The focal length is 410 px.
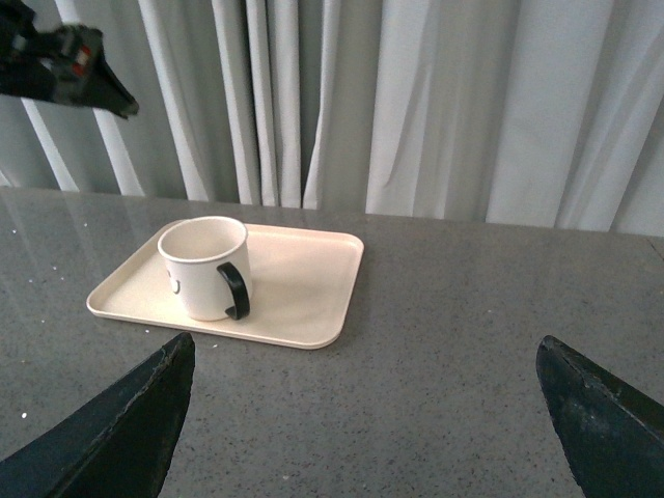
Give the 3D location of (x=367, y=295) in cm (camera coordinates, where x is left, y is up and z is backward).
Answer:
(-4.3, -5.0, -50.2)

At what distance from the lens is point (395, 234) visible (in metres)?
0.625

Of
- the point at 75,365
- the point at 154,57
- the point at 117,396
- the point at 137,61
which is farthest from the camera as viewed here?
the point at 137,61

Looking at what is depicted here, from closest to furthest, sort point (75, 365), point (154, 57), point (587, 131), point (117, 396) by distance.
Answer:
point (117, 396) < point (75, 365) < point (587, 131) < point (154, 57)

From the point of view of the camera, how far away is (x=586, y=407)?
82 mm

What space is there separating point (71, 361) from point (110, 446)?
1.403ft

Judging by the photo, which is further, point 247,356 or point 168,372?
point 247,356

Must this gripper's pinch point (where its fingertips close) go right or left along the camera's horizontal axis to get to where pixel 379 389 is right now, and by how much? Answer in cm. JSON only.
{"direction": "right", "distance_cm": 3.6}

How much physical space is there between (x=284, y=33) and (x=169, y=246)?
31.1 centimetres

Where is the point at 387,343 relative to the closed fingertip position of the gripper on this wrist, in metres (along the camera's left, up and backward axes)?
(-0.050, -0.072, -0.331)

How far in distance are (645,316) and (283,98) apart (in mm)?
529

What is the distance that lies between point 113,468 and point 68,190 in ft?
2.871

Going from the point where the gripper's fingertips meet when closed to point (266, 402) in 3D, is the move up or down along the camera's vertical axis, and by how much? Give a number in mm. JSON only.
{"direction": "down", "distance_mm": 112}

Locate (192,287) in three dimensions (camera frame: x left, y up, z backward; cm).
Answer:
(14.6, -3.6, -43.2)

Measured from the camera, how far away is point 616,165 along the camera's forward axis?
1.789ft

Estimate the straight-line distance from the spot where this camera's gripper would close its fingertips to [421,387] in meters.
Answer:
0.310

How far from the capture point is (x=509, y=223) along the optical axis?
0.647 meters

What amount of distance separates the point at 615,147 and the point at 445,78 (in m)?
0.240

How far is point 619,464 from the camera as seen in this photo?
0.075 metres

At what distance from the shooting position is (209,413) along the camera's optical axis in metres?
0.363

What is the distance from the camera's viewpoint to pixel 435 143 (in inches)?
23.22

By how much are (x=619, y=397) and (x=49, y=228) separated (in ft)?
2.544

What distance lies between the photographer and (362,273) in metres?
0.540

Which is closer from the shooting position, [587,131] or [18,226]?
[587,131]

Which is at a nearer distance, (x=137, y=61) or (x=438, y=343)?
(x=438, y=343)

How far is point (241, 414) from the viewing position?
1.191 ft

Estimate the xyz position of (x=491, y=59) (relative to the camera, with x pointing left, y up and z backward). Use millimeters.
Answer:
(-208, 254, -536)
